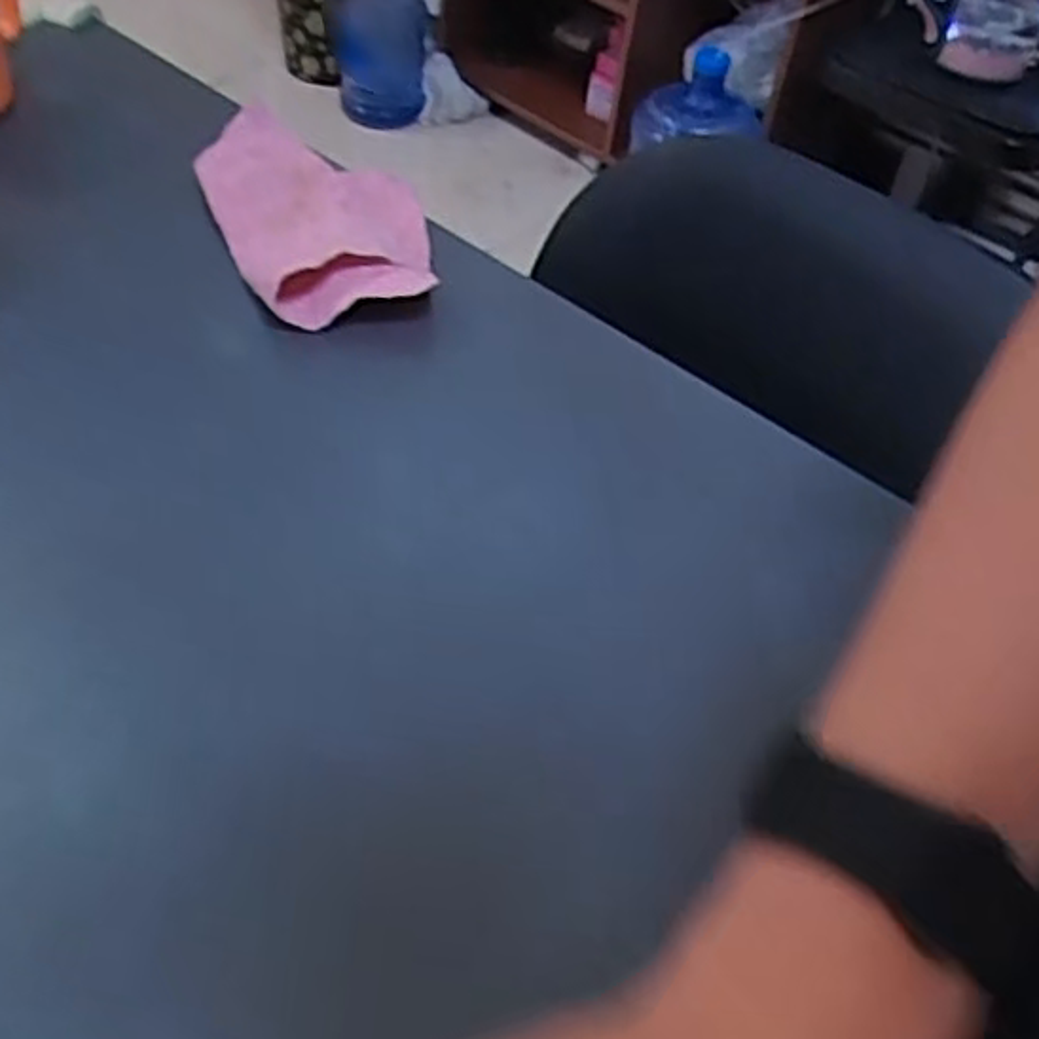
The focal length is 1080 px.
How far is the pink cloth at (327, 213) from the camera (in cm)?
60.8
